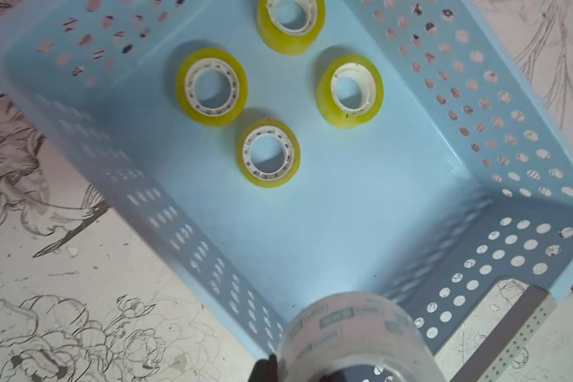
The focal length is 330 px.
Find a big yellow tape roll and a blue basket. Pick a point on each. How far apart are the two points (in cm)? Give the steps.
Big yellow tape roll: pixel (211, 60), depth ≈ 22.8 cm
Blue basket: pixel (430, 203), depth ≈ 27.6 cm
Difference in the image plane ≈ 19.5 cm
Depth difference = 27.6 - 22.8 = 4.8 cm
Straight-line distance = √(difference in the image plane² + depth difference²) = √(19.5² + 4.8²) = 20.1 cm
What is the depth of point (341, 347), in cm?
8.3
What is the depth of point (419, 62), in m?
0.240
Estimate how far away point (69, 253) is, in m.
0.224
